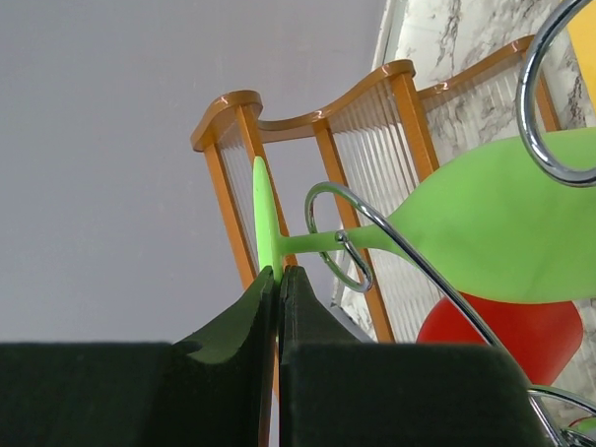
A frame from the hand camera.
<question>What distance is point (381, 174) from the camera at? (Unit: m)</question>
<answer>0.495</answer>
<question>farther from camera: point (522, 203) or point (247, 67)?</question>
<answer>point (247, 67)</answer>
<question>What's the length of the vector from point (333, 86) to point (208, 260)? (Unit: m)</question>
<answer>0.315</answer>
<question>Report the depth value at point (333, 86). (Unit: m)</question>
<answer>0.550</answer>
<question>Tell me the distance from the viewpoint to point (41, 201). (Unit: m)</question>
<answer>0.414</answer>
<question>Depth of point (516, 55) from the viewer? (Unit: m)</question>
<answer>0.368</answer>
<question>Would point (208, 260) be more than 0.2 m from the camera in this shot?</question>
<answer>yes</answer>
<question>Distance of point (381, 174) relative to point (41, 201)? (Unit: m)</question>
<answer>0.393</answer>
